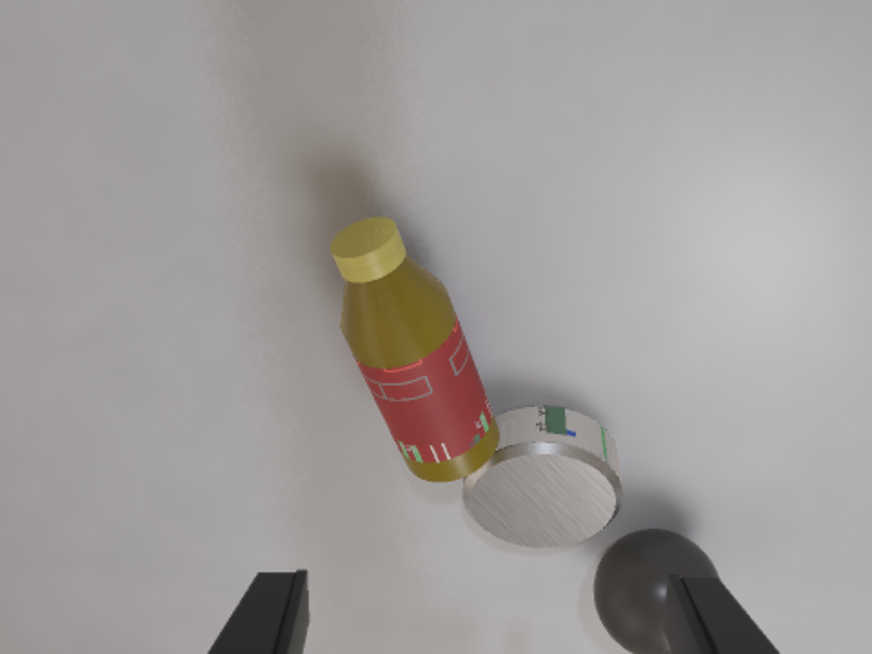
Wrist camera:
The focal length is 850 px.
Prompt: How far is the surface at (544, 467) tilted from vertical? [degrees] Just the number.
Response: 90

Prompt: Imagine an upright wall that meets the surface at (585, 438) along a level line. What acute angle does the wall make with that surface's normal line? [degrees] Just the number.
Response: 90

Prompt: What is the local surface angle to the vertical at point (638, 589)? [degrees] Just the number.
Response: 27

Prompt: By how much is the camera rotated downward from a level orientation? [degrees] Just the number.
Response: 51

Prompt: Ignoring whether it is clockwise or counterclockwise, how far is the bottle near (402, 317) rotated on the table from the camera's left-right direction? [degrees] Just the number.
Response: 73

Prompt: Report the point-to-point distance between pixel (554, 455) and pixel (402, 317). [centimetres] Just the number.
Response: 12

